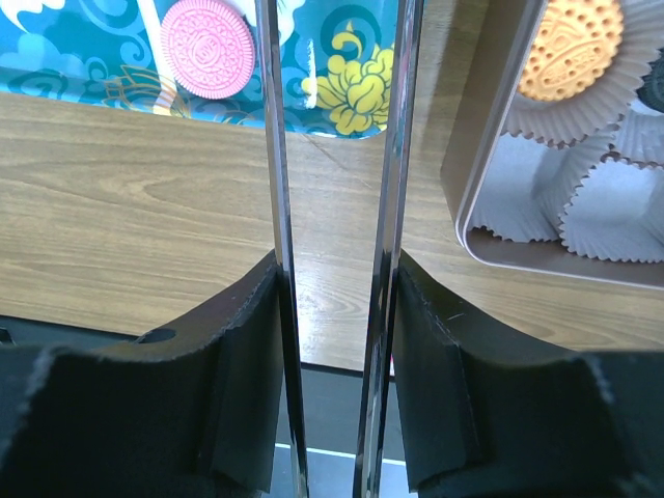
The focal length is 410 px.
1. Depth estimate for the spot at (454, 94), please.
Somewhere near 204 mm.
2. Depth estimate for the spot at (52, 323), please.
Somewhere near 325 mm.
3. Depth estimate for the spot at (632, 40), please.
Somewhere near 167 mm.
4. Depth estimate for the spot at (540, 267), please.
Somewhere near 194 mm.
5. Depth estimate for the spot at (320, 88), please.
Somewhere near 203 mm.
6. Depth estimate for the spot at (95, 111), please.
Somewhere near 222 mm.
